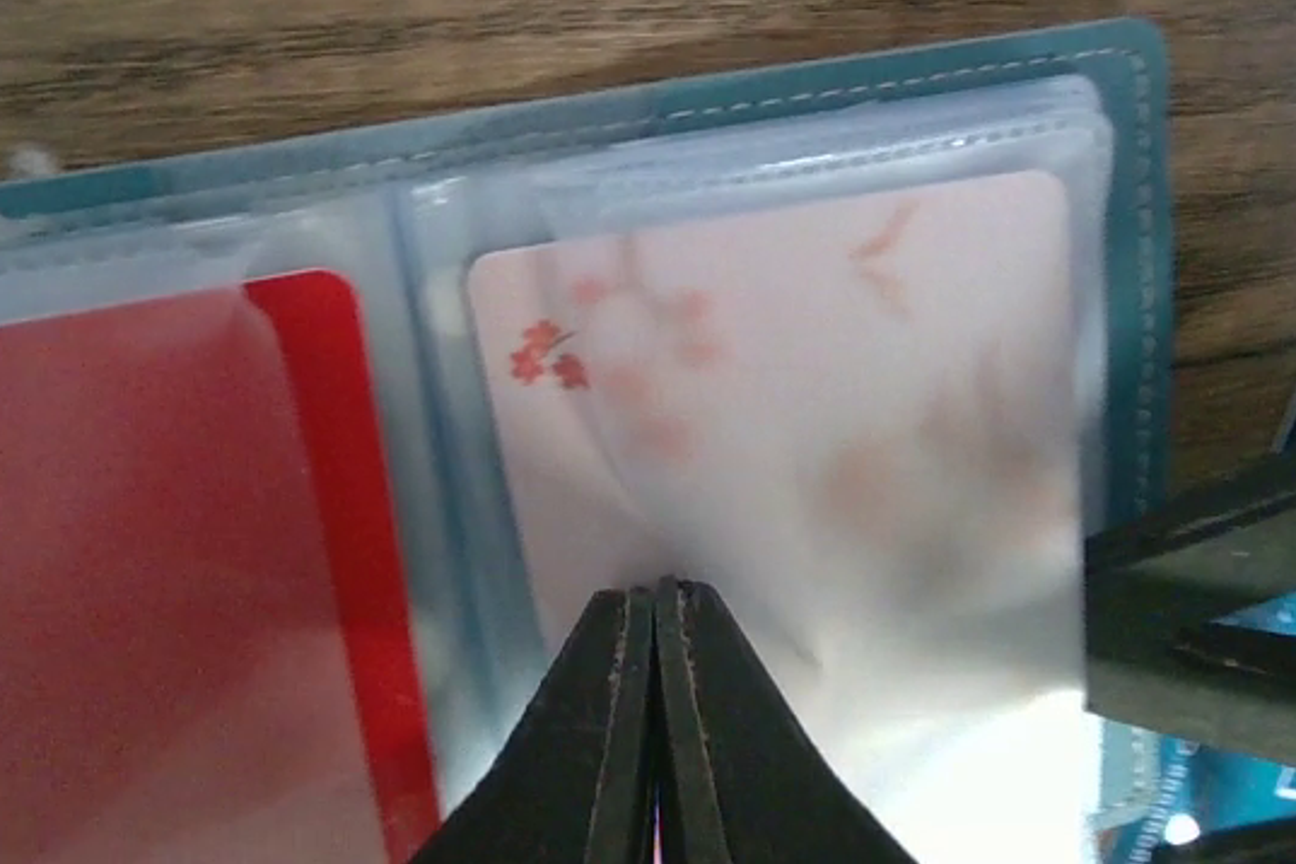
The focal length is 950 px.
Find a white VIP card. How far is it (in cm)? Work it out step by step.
Pixel: (802, 409)
Endpoints: (531, 585), (1078, 503)
Span in the image = √((1078 - 531)² + (585 - 503)²) = 553 px
True span ≈ 5.6 cm
Depth = focal length · true span / span in the image = 950 · 5.6 / 553 = 9.6 cm
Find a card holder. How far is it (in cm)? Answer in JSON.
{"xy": [389, 206], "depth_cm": 8.3}
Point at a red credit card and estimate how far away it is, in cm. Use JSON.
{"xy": [143, 662], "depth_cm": 8.3}
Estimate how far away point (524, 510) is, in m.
0.09
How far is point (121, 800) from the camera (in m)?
0.09
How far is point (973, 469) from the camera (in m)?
0.09
